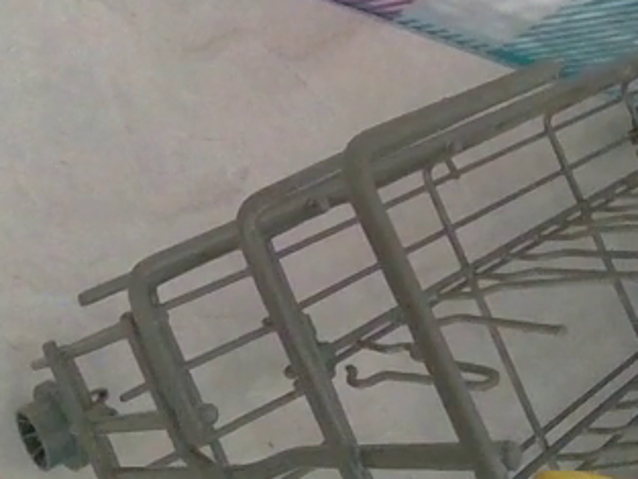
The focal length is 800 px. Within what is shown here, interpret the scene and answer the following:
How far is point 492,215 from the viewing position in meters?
0.473

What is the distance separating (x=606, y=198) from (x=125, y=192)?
301 mm

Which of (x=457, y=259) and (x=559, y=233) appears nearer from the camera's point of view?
(x=457, y=259)

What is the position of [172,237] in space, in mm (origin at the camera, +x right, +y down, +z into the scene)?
(-70, -1, 377)

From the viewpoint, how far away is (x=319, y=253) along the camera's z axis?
1.370 ft

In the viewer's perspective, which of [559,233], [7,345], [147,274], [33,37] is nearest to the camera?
[147,274]

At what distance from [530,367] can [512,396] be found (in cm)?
2.6

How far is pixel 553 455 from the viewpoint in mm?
434

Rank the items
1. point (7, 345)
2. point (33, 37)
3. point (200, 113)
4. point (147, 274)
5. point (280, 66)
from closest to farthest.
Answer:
point (147, 274) → point (7, 345) → point (33, 37) → point (200, 113) → point (280, 66)

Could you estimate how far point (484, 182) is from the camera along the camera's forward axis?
0.479m

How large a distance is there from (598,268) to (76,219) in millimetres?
321

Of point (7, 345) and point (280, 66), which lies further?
point (280, 66)

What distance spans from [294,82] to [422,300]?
0.328 meters

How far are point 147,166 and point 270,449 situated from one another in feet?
0.478

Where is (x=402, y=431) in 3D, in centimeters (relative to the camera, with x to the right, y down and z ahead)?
(4.2, 9.9, 42.1)

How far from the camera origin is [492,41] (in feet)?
1.808

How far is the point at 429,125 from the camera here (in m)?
0.138

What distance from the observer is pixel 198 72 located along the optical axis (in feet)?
1.340

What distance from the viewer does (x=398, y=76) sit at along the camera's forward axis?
486mm

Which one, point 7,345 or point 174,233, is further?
point 174,233

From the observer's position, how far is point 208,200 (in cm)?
39.3

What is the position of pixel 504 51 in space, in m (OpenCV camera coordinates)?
(0.128, -0.131, 0.562)

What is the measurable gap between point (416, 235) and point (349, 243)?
0.040m
